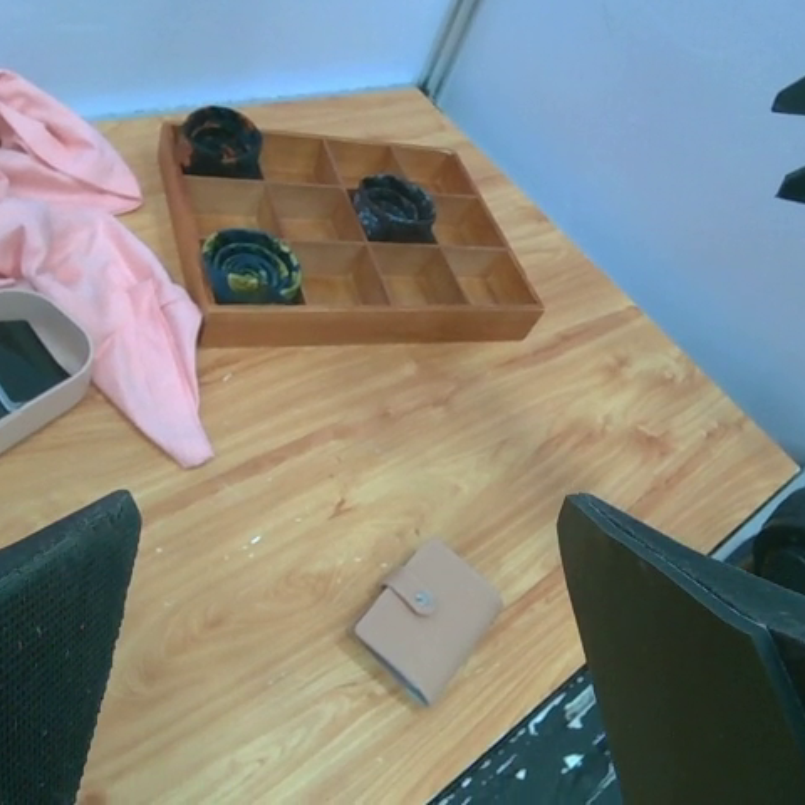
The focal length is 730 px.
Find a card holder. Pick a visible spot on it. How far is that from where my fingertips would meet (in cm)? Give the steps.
Where the fingertips would meet: pixel (348, 500), depth ≈ 14.9 cm
Card holder: pixel (425, 624), depth ≈ 51.2 cm
Ahead = object depth − fingertip depth = 51.2 − 14.9 = 36.3 cm
Right of the fingertips ≈ 5.3 cm
Down from the fingertips ≈ 13.3 cm
Distance = √(ahead² + right² + down²) = √(36.3² + 5.3² + 13.3²) = 39.0 cm
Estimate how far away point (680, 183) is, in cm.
84.2
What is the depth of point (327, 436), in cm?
61.4
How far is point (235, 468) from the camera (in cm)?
56.8
